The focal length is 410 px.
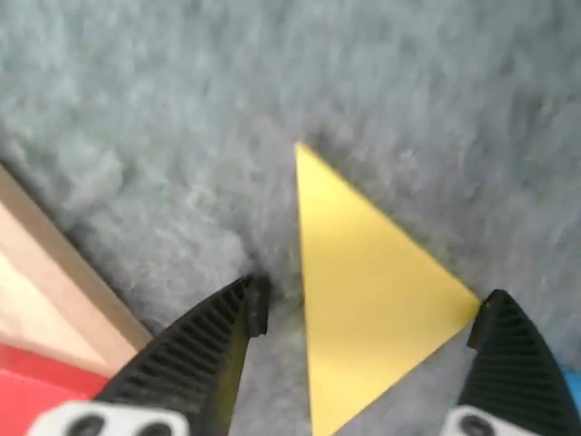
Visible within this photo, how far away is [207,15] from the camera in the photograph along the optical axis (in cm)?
9.3

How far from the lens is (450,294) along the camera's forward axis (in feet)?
0.366

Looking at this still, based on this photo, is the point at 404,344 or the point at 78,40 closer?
the point at 78,40

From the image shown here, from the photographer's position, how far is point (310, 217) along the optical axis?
0.341 feet

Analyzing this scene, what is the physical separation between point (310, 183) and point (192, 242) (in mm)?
37

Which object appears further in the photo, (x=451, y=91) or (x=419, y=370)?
(x=419, y=370)

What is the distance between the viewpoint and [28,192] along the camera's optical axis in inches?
4.16

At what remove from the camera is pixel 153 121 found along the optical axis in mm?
100

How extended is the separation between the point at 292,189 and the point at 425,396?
0.082 meters

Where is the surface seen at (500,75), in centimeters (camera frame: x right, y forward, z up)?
(4.8, 9.9, 3.4)

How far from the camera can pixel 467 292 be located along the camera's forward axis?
0.369 feet

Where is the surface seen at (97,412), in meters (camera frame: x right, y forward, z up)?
(-0.035, 0.072, -0.034)

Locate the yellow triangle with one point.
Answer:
(372, 309)

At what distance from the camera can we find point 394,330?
0.115 m

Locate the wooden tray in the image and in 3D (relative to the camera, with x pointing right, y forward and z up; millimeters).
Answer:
(64, 259), at (-61, 106, -11)

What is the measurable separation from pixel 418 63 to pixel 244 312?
0.248ft

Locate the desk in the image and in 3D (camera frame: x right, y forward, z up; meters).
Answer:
(408,90), at (0.027, 0.099, 0.031)

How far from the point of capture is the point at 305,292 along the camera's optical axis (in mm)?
111
